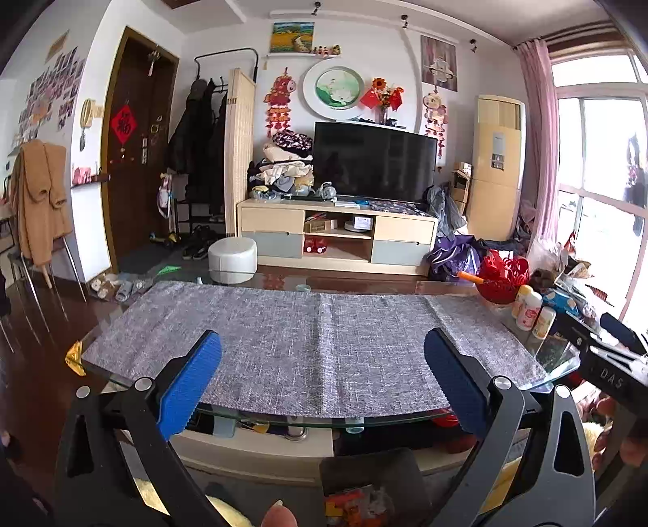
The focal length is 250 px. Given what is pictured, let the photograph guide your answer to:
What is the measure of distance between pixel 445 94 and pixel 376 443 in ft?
8.734

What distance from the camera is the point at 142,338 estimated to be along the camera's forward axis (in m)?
0.416

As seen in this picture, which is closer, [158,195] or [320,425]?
[320,425]

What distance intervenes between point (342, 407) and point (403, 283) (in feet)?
5.045

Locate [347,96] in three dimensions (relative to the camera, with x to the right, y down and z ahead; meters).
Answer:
(0.199, -1.474, 1.888)

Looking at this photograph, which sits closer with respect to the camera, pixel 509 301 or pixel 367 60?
pixel 509 301

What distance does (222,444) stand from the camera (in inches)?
14.62

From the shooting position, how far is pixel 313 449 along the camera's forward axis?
397 millimetres

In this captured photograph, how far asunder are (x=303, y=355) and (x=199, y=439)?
0.297 metres

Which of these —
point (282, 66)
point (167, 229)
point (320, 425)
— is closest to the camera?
point (320, 425)

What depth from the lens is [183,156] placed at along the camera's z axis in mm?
1742

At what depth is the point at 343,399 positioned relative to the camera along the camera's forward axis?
35.6 cm

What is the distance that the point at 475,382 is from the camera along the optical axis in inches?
2.69

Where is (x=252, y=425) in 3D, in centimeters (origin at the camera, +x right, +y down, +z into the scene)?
(-15.4, 34.5, 42.8)

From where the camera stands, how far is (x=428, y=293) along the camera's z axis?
738 mm

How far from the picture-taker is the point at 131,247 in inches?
74.89

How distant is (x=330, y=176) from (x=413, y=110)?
3.441 feet
